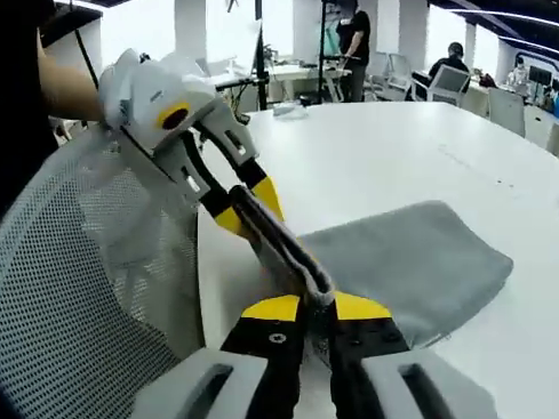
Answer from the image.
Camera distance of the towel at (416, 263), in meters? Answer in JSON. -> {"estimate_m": 0.247}
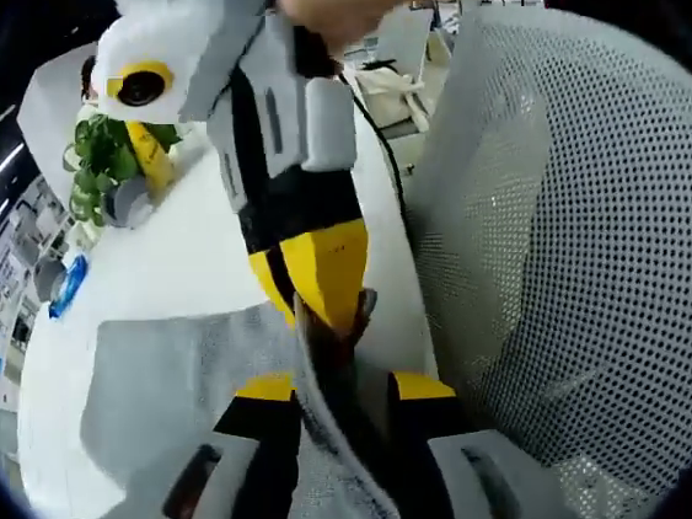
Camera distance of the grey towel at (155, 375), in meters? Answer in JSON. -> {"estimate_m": 0.169}
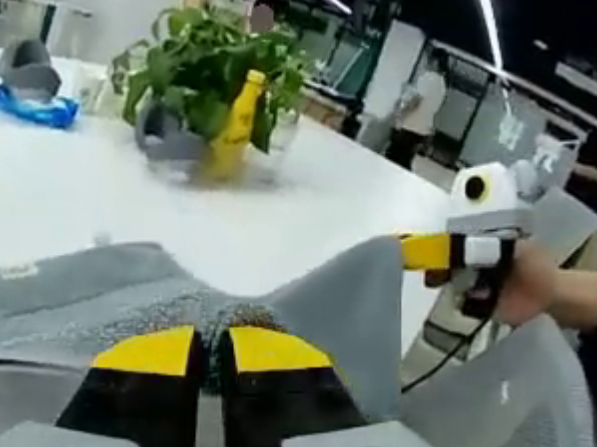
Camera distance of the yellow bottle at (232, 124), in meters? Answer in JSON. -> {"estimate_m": 0.717}
